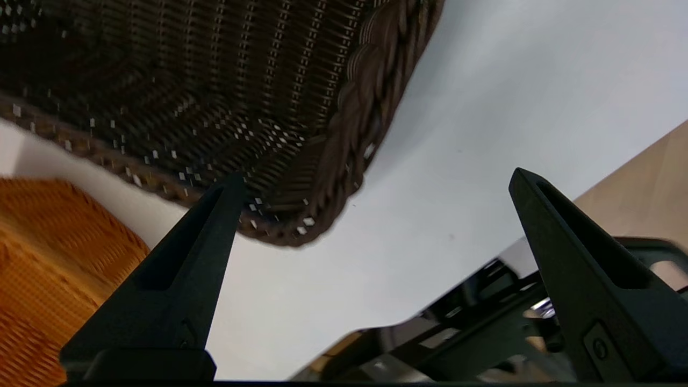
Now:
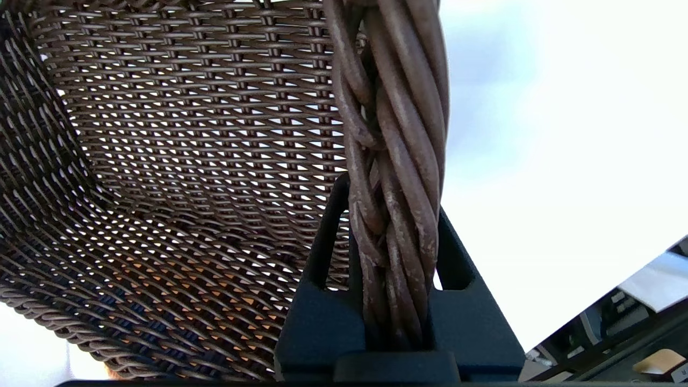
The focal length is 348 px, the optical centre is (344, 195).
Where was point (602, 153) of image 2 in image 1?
[523, 100]
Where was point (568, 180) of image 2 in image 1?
[488, 126]
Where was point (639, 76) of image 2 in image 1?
[568, 20]
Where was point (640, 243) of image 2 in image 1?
hidden
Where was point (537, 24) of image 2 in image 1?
out of view
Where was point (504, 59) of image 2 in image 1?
out of view
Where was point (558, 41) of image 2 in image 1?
out of view
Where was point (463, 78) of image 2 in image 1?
out of view
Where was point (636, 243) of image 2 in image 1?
hidden
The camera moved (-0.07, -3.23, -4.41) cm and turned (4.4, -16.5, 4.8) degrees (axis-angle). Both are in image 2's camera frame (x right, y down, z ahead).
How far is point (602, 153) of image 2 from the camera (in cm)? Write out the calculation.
Same point in image 1: (523, 100)
Lens distortion: small
With the camera's turn undone = (523, 100) rotated by (-4.4, 16.5, -4.8) degrees = (660, 89)
Shift in y = 89 − 153 = -64 px
Pixels from centre = 89 − 195 = -106 px
Depth = (focal length × move down − pixels from centre × move ahead) / shift = (348 × (-3.23) − (-106) × (-4.41)) / (-64) = (-1124.04 − 467.46) / (-64) = -1591.5 / (-64) = 24.9 cm
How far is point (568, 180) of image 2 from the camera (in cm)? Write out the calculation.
Same point in image 1: (488, 126)
Lens distortion: small
With the camera's turn undone = (488, 126) rotated by (-4.4, 16.5, -4.8) degrees = (615, 125)
Shift in y = 125 − 180 = -55 px
Pixels from centre = 125 − 195 = -70 px
Depth = (focal length × move down − pixels from centre × move ahead) / shift = (348 × (-3.23) − (-70) × (-4.41)) / (-55) = (-1124.04 − 308.7) / (-55) = -1432.74 / (-55) = 26.0 cm
